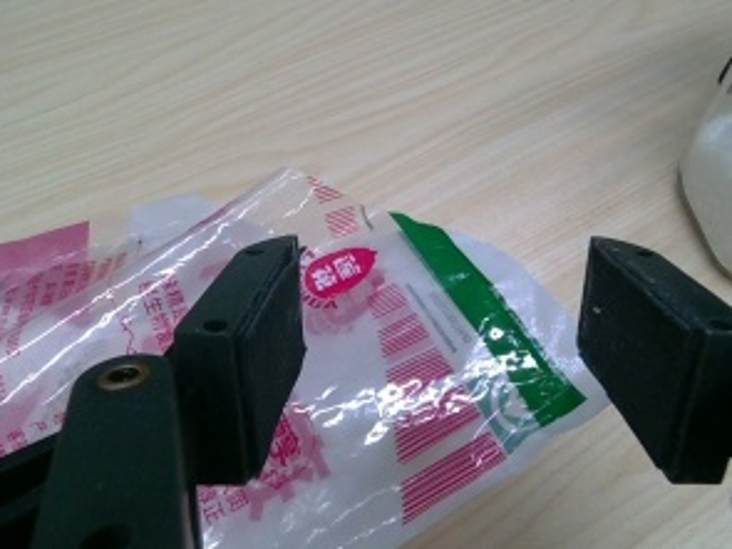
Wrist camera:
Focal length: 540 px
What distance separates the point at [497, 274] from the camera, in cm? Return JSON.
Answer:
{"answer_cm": 15.1}
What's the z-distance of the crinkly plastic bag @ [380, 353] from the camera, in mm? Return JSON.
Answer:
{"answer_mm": 142}
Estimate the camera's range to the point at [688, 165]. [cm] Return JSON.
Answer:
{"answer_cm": 21.1}
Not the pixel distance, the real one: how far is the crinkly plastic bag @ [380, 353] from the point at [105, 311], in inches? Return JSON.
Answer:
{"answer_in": 3.2}
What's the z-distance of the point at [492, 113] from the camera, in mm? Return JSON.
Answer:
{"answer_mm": 262}
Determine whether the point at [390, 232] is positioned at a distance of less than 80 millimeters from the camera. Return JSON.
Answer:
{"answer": false}
